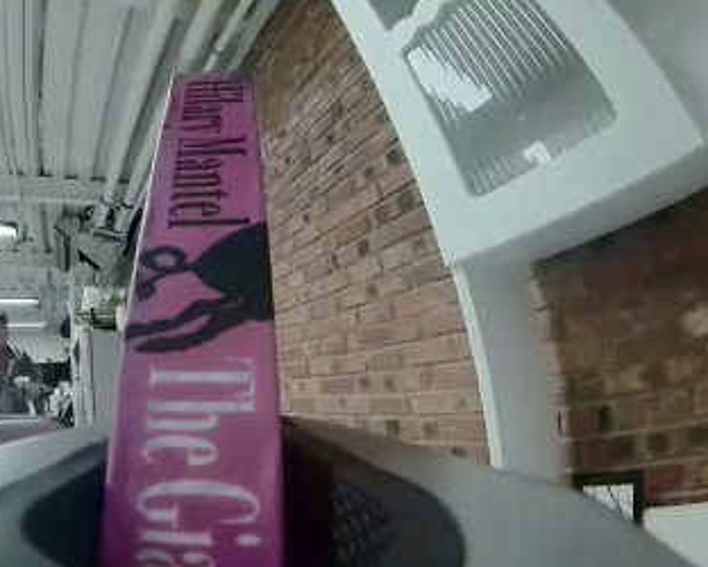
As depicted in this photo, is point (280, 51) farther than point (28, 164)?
No

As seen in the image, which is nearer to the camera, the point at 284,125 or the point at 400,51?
the point at 400,51

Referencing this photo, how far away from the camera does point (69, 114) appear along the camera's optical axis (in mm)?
1450

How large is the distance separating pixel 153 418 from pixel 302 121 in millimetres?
1156

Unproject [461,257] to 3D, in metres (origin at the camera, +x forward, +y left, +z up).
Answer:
(0.427, -0.128, 0.030)

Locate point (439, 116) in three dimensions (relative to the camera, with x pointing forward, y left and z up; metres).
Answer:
(0.434, -0.119, 0.208)

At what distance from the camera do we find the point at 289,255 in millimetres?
1141

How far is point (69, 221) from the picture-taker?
93.89 inches

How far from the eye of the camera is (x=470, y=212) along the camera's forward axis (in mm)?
415

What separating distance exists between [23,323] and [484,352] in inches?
184.55

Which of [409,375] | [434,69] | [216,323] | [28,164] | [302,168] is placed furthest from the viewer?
[28,164]

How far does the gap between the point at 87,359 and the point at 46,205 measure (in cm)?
161.8

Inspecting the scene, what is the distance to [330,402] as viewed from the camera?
3.378ft

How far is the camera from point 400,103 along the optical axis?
46.3 centimetres

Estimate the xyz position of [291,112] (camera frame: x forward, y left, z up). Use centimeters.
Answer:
(110.1, 18.5, 59.2)

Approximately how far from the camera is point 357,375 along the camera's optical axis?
0.958 m

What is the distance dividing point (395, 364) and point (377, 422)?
0.562ft

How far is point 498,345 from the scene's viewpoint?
463 millimetres

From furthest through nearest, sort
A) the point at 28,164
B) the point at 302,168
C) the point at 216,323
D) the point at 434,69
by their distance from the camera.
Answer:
the point at 28,164
the point at 302,168
the point at 434,69
the point at 216,323

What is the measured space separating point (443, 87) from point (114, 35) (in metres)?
1.722

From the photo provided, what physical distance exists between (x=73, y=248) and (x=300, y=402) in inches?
115.99

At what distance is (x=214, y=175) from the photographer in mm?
94

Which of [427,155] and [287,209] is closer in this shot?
[427,155]
